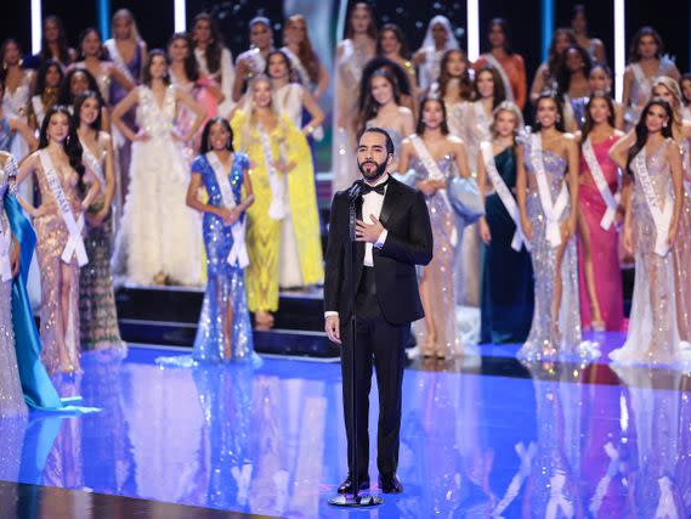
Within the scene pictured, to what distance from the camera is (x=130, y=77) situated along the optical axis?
71.2ft

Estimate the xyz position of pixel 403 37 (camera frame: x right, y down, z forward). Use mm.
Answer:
(465, -1773, 21264)

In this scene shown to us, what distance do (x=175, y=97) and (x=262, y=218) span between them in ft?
6.67

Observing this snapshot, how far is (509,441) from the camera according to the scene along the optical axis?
471 inches

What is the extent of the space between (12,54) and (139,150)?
188 cm

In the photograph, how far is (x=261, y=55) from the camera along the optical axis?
21066 mm

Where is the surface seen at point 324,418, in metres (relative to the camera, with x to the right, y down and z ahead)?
(-0.10, 0.79, 13.18)

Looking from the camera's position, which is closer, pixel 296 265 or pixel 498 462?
pixel 498 462

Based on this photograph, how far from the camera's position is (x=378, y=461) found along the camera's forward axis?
396 inches

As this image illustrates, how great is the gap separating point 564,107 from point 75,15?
8064mm

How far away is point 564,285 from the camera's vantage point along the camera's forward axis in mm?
17556

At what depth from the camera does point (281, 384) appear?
605 inches

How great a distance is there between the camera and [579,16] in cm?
2349

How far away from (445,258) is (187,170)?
3771mm

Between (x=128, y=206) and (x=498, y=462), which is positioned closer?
(x=498, y=462)

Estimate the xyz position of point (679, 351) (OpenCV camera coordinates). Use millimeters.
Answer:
(2101, 581, 16757)

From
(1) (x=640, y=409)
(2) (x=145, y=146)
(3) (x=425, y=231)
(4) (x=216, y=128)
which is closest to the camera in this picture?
(3) (x=425, y=231)

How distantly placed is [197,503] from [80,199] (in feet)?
23.6

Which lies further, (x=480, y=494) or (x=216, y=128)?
(x=216, y=128)

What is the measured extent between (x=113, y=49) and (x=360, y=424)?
40.8 ft

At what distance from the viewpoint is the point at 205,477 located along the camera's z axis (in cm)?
1078

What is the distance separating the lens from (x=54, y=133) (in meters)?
15.9

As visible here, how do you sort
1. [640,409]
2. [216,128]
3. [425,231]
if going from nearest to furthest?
[425,231], [640,409], [216,128]
